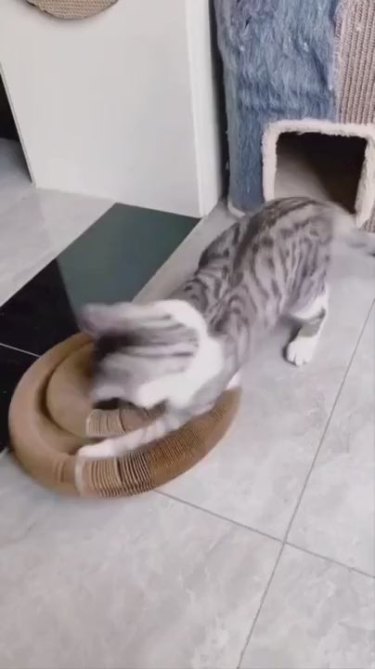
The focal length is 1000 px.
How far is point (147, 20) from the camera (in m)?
1.33
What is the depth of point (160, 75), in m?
1.38
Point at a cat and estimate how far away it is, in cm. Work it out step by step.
Pixel: (217, 317)
Endpoints: (78, 453), (345, 214)
Apparent span = √((345 − 78)² + (453 − 214)²) = 358 px
Physical span ≈ 40.0 cm
Distance = focal length × physical span / apparent span = 1000 × 40.0 / 358 = 111.7 cm
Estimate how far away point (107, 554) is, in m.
1.07
